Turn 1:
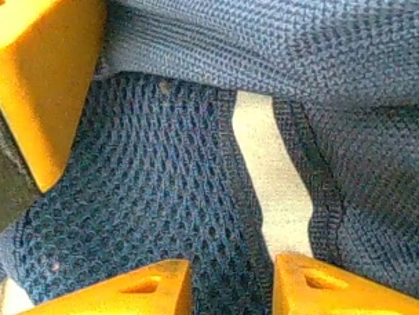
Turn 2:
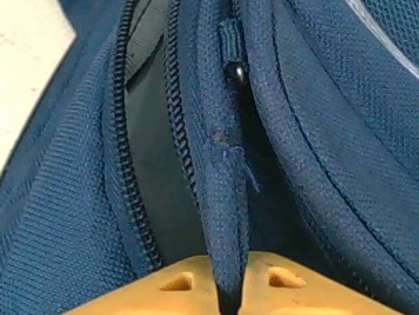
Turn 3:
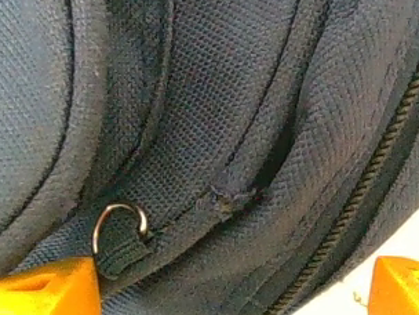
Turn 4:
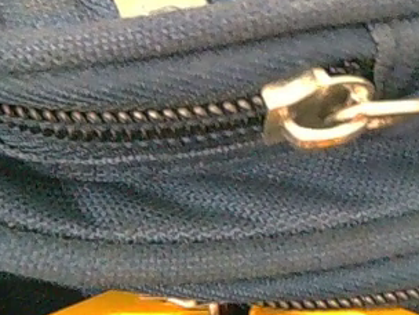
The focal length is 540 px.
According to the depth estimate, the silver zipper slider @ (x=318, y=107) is 6.1 cm from the camera.
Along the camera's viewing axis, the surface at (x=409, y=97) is 6.2 cm out.
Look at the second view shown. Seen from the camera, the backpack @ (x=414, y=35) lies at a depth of 12.1 cm.
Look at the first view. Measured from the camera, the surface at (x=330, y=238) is 9.0 cm away.
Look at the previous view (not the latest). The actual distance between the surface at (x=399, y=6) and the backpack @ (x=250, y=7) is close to 2.6 cm.
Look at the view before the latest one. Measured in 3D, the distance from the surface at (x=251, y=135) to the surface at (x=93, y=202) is 3.1 cm.
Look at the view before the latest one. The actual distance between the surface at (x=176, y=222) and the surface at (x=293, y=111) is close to 2.8 cm.
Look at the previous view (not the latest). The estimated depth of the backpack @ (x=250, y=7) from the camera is 8.7 cm.
